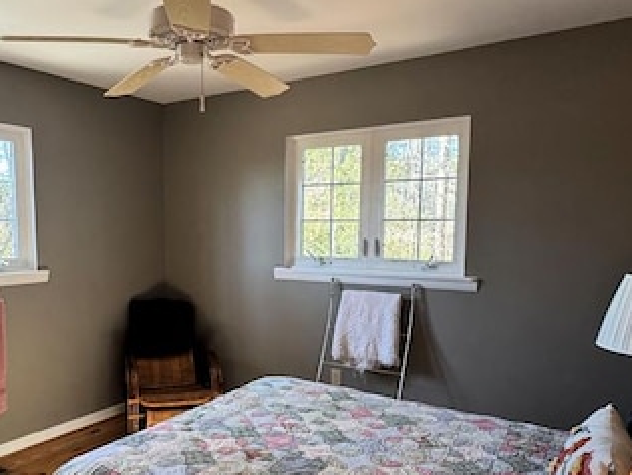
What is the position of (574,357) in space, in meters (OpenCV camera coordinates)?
(1.29, 0.63, 2.97)

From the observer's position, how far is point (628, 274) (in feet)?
8.49

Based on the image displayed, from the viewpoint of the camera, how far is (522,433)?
2071 millimetres

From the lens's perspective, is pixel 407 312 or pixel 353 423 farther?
pixel 407 312

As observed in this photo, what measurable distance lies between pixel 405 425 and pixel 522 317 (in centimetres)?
125

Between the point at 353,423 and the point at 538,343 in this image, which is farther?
the point at 538,343

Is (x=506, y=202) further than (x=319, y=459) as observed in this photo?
Yes

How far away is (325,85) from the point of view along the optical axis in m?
3.59

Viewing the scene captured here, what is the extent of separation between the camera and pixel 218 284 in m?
3.99

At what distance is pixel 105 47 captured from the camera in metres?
2.81

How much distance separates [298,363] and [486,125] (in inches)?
73.0

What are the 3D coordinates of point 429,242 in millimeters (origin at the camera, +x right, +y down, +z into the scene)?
(641, 47, 3375)

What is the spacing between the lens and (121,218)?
3.81 meters

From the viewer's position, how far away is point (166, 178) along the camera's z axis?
4.17 meters

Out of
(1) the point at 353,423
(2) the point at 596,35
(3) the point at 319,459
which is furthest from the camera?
(2) the point at 596,35

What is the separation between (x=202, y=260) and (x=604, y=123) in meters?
2.60

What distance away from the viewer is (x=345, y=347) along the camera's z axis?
3.38 meters

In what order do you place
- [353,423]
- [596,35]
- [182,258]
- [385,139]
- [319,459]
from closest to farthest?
[319,459]
[353,423]
[596,35]
[385,139]
[182,258]

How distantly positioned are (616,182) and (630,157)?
0.12 m

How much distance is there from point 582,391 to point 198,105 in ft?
9.82

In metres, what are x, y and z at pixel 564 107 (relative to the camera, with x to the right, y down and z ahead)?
(1.20, -0.62, 2.99)

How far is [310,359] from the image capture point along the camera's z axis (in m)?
3.67

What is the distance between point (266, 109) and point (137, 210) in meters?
1.19
